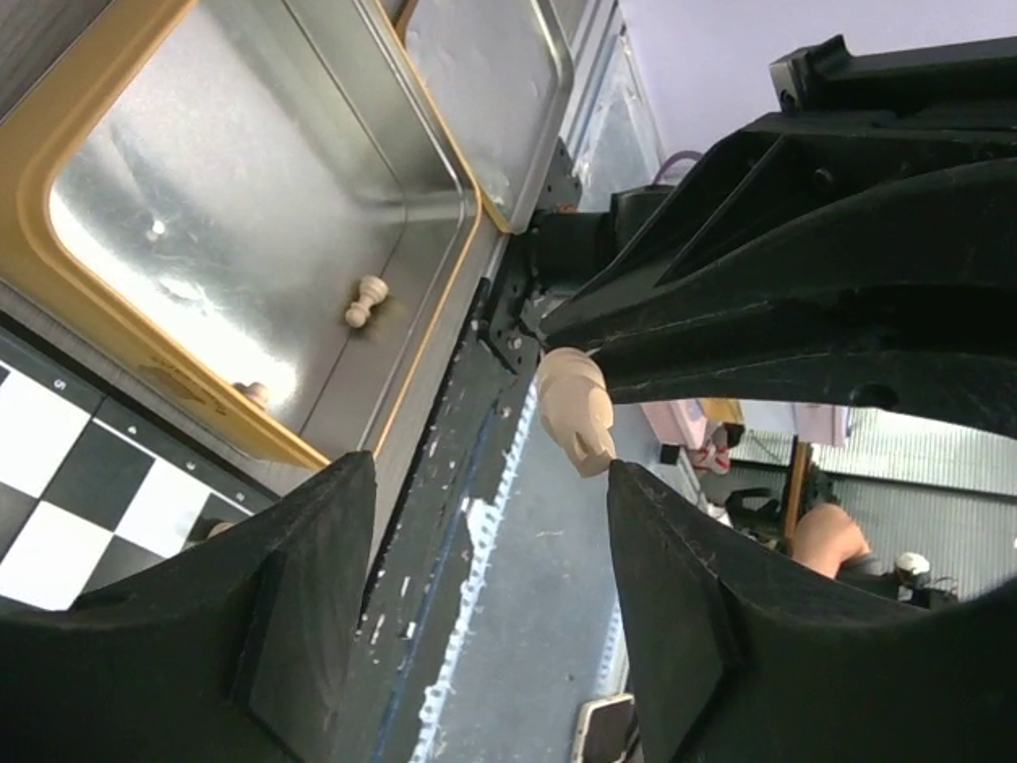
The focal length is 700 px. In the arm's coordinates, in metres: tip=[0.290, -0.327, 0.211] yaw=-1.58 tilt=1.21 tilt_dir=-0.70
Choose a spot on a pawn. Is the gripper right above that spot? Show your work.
Pawn: pixel (372, 288)
Spot straight below the gripper: (41, 410)
Error right in the picture ≈ 0.172 m
Error up in the picture ≈ 0.050 m
Picture right, in the arm's axes = (cos(yaw), sin(yaw)) = (cos(-1.58), sin(-1.58)) = (-0.009, -1.000)
Picture up, in the arm's axes = (-sin(yaw), cos(yaw)) = (1.000, -0.009)
Move = error right × picture right + error up × picture up = 0.172 × (-0.009, -1.000) + 0.050 × (1.000, -0.009) = (0.048, -0.172) m
Goal = tip + move = (0.290, -0.327) + (0.048, -0.172) = (0.338, -0.499) m
Distance to move = √(0.048² + (-0.172)²) = 0.179 m
Lined up (within 0.02 m)? 0.179 ≥ 0.02, so no
